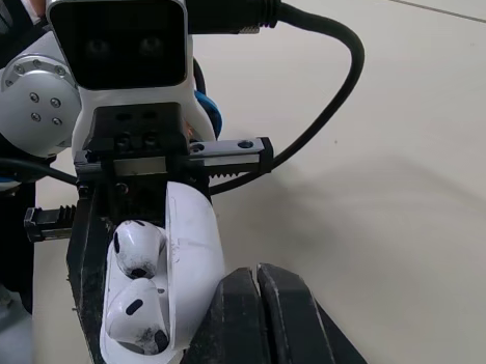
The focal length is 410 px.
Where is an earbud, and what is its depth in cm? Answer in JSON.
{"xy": [134, 320], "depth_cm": 9.1}
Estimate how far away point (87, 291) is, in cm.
11.8
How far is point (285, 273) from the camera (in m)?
0.086
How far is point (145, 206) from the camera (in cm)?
15.6
